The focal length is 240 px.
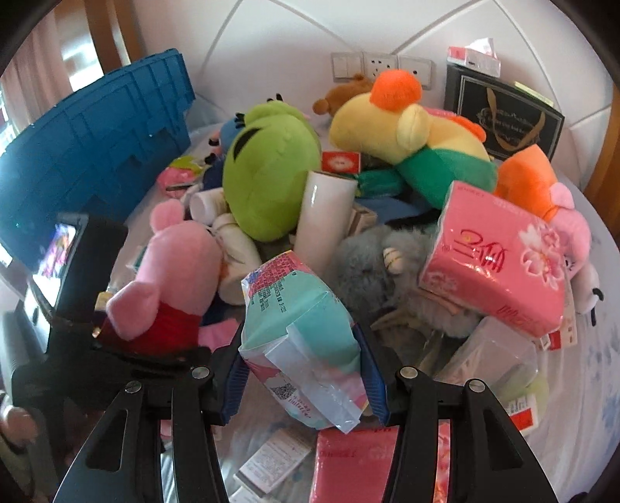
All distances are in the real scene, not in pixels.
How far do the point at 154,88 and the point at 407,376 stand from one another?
620 mm

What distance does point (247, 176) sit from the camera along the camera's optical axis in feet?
0.63

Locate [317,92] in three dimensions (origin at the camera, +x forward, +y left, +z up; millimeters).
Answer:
(533, -32, 467)

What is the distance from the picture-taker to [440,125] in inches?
6.31

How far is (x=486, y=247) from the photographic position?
0.12 m

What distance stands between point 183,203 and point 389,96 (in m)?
0.28

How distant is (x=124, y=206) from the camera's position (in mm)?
375

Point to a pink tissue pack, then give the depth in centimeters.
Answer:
(496, 263), 11.3 centimeters

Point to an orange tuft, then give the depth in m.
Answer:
[395, 90], 0.141 m

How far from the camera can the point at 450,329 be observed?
146mm

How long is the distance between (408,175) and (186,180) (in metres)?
0.36

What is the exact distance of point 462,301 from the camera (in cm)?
13.4

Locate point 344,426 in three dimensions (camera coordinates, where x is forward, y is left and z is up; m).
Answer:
(0.098, -0.019, -0.082)

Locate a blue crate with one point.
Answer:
(89, 151)

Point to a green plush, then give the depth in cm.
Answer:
(267, 178), 19.3 cm

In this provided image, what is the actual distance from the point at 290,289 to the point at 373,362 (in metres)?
0.05

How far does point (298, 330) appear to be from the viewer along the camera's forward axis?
0.289ft

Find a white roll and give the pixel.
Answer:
[326, 217]

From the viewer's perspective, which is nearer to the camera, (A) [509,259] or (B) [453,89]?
(A) [509,259]

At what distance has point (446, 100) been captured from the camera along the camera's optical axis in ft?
1.28

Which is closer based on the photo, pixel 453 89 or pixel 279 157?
pixel 279 157

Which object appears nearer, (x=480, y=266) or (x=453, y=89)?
(x=480, y=266)

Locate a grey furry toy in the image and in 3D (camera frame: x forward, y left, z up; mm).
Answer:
(372,267), at (167, -48, -4)
